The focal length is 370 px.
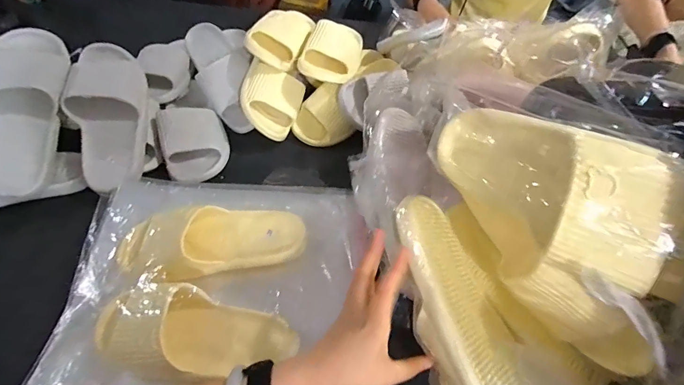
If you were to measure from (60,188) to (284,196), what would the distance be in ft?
1.26

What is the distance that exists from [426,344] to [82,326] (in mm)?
415

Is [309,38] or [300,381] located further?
[309,38]

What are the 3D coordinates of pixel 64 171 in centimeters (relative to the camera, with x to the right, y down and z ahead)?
(-47.5, -3.6, 67.3)

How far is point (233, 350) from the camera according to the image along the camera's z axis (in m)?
0.46

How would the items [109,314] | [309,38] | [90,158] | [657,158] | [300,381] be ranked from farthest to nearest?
1. [309,38]
2. [90,158]
3. [109,314]
4. [300,381]
5. [657,158]

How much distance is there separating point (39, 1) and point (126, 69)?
0.53 m

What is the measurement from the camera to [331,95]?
0.71 meters

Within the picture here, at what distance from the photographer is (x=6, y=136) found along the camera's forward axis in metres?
0.61

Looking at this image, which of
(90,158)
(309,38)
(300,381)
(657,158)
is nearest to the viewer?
(657,158)

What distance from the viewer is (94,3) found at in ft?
3.37

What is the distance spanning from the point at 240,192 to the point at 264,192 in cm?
3.6

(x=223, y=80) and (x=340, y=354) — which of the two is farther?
(x=223, y=80)

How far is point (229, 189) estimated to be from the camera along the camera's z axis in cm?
59.3

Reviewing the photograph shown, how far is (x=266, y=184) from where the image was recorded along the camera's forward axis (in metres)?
0.60

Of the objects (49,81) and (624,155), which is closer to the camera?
(624,155)

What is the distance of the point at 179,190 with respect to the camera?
0.61 meters

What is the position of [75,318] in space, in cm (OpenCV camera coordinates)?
(-32.7, 15.6, 47.6)

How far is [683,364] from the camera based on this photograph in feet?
0.81

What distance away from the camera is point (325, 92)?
0.72 metres

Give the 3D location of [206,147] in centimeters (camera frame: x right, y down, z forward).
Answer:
(-24.5, -8.1, 69.7)

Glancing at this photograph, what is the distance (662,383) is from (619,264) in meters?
0.09

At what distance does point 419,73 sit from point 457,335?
0.48m
